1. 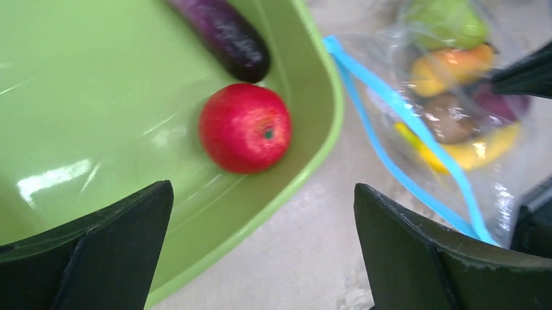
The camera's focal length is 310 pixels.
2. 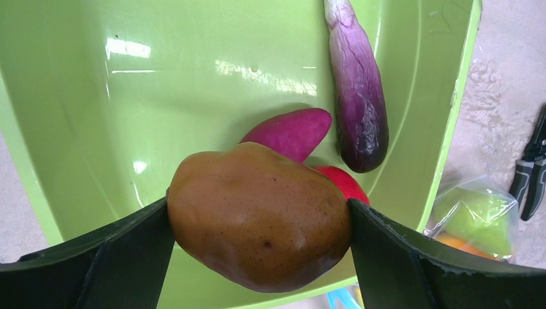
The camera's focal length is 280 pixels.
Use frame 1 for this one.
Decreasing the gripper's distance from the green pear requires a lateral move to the right.
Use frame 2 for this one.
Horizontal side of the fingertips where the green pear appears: right
